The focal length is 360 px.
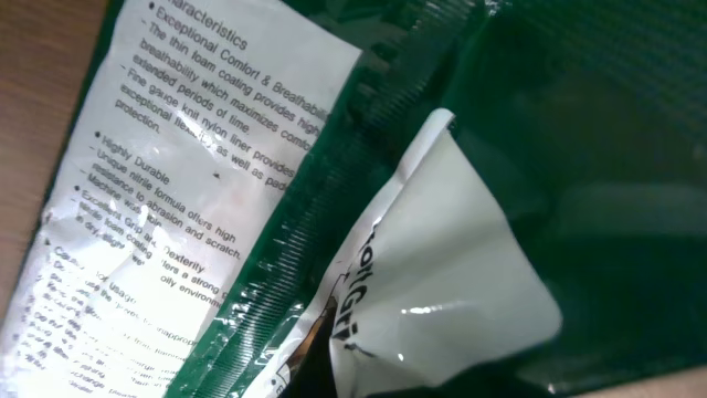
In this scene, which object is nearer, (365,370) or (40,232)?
(365,370)

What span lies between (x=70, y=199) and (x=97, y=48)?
4.1 centimetres

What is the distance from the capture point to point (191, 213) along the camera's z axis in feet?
0.32

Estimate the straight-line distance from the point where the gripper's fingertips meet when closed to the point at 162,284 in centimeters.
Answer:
5.6

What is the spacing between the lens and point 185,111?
0.09 m

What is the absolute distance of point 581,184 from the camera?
0.334ft

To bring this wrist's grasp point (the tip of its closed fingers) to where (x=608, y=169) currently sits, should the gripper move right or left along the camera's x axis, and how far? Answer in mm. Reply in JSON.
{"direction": "right", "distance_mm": 72}

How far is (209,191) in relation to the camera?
3.75 inches

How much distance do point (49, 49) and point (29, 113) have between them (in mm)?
18

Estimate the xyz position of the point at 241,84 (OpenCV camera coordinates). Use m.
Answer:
(-0.028, -0.028, 0.087)

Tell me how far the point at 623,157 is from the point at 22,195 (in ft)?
0.55

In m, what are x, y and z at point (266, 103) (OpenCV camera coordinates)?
(-0.022, -0.024, 0.089)

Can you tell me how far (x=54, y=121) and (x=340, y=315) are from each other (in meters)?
0.09

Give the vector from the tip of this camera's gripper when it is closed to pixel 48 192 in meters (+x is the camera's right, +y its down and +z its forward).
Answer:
(-0.082, -0.035, 0.001)

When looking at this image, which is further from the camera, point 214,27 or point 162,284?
point 162,284

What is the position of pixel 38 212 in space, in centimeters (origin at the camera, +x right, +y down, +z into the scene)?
(-8.8, 0.4, 9.8)

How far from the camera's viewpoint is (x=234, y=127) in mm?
90

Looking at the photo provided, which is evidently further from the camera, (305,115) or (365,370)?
(305,115)

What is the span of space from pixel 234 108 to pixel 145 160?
0.03 m

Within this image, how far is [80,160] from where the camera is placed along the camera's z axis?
9.3 centimetres

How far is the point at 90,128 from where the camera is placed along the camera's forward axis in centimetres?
9.0

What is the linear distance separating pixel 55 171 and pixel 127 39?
4.2 centimetres

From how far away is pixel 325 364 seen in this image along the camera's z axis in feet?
0.22

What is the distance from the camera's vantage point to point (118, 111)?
0.09 m
